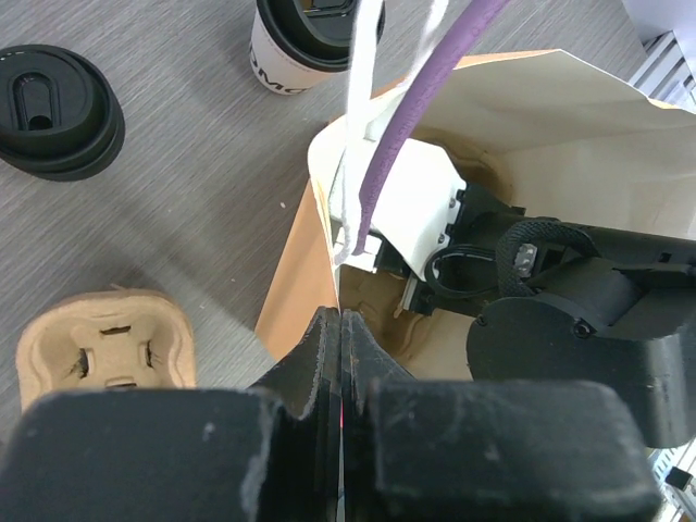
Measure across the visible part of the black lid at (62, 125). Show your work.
Physical size ≈ 8.9 cm
Endpoints: (62, 48), (62, 181)
Size in pixels = 181 - 48 = 133 px
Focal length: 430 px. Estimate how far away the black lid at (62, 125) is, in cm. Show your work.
Depth = focal length × physical size / size in pixels = 430 × 8.9 / 133 = 28.8 cm
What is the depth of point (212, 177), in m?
0.36
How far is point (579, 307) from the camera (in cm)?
13.7
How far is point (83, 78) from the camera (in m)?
0.28
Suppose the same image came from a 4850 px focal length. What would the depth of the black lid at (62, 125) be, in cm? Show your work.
Depth = focal length × physical size / size in pixels = 4850 × 8.9 / 133 = 324.5 cm
